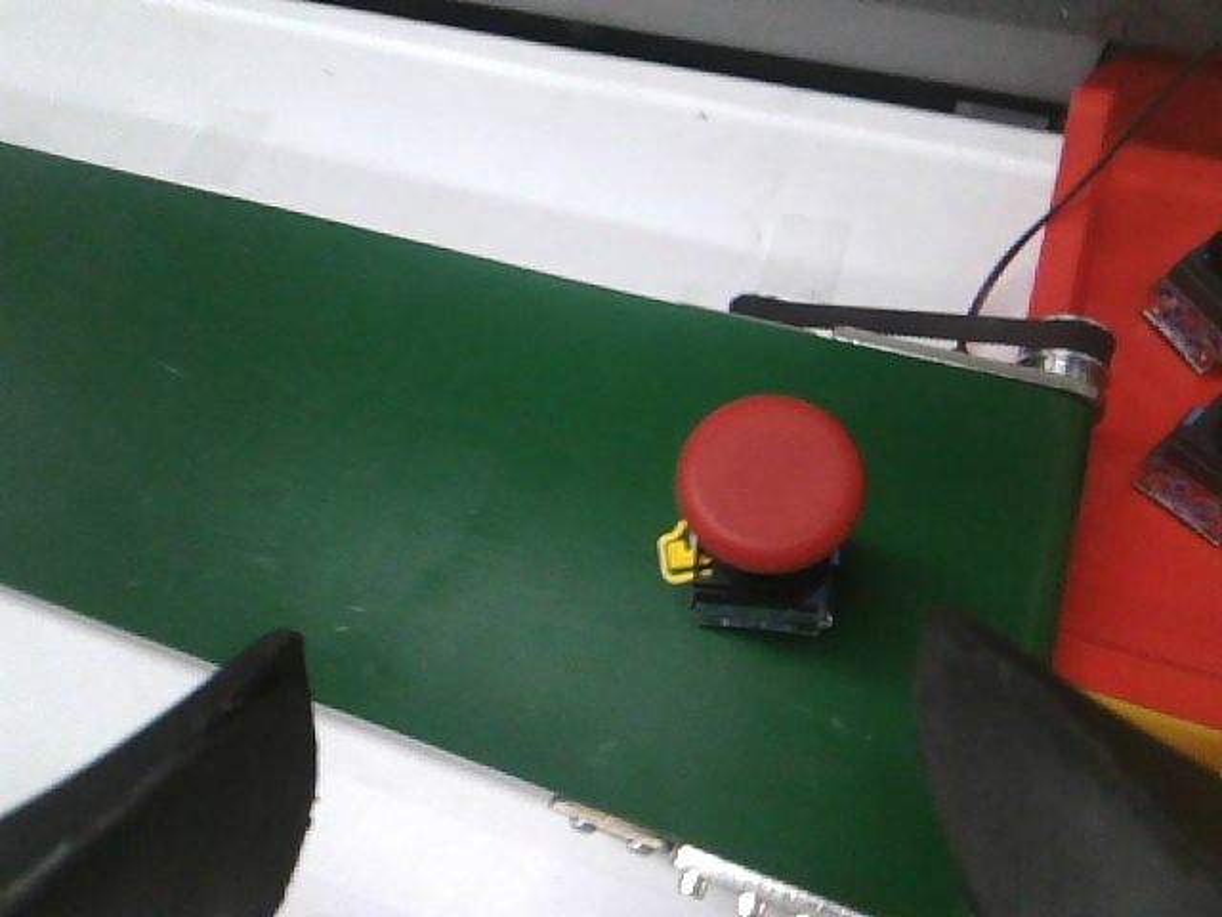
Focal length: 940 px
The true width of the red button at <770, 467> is 3.8 cm.
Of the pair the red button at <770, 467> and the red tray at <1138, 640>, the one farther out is the red tray.
